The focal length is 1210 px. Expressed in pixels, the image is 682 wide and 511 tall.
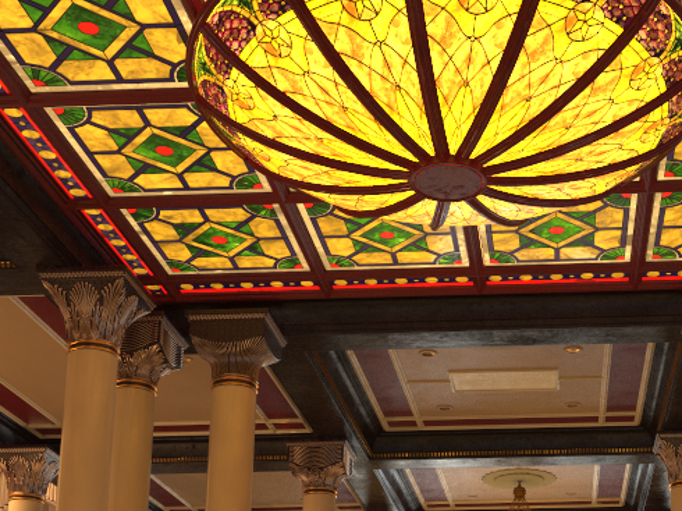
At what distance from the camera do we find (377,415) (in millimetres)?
13192

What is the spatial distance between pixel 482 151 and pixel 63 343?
18.9 ft

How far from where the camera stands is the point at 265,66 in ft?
22.9

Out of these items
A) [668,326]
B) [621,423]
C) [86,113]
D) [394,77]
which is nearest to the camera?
[394,77]

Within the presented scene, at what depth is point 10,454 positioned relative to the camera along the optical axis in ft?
44.6

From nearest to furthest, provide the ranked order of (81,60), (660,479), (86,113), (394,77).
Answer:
(394,77)
(81,60)
(86,113)
(660,479)

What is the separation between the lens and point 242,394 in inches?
388

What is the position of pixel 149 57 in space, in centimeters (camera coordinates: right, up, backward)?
(-106, 105, -753)

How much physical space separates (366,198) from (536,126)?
1.33 meters

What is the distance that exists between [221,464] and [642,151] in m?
4.10

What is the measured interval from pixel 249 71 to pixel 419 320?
12.0 ft

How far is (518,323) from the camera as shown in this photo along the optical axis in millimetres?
10078

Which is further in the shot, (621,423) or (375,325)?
(621,423)

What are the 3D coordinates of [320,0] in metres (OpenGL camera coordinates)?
(-0.10, 1.21, -6.54)

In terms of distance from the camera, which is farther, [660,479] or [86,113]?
[660,479]

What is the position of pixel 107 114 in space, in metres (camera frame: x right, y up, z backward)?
(-1.40, 0.79, -8.09)

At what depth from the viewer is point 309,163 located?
756cm

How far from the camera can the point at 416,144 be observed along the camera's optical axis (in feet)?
23.2

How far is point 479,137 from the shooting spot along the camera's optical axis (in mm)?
6962

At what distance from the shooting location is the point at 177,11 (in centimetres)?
713

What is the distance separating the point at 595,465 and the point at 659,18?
9.02 meters

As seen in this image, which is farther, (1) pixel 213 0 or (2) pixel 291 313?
(2) pixel 291 313

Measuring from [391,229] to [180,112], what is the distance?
1907mm
